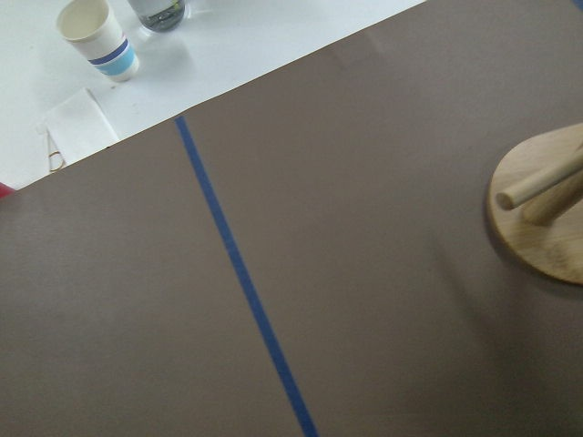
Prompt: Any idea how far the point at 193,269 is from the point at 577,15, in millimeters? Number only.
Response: 438

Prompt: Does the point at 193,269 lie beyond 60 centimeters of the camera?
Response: No

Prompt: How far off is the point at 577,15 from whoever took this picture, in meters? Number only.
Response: 0.407

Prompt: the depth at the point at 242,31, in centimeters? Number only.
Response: 55.2

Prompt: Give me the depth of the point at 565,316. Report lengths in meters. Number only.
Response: 0.312

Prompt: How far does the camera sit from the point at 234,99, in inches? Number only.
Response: 16.9

